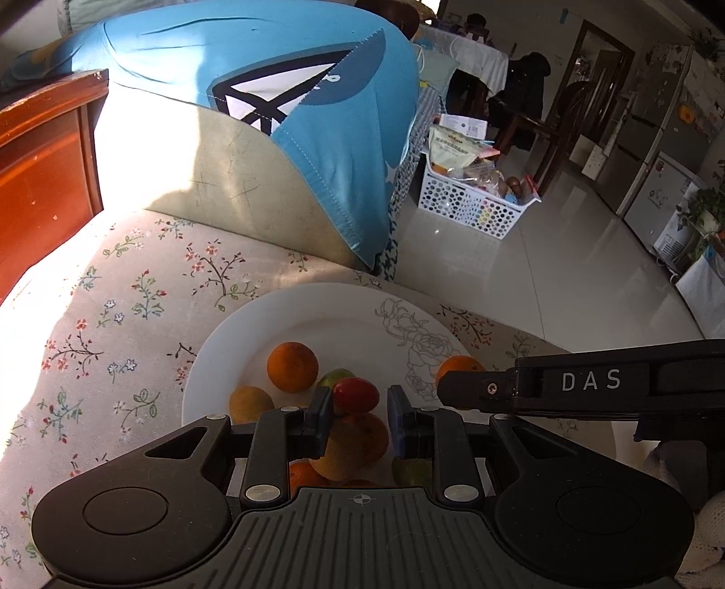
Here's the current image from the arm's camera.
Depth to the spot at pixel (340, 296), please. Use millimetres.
261 mm
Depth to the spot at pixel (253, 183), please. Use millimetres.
260 mm
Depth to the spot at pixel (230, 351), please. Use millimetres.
208 mm
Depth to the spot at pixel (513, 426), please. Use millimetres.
91 mm
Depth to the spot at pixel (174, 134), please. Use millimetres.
236 mm
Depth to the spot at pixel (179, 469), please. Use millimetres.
63 mm
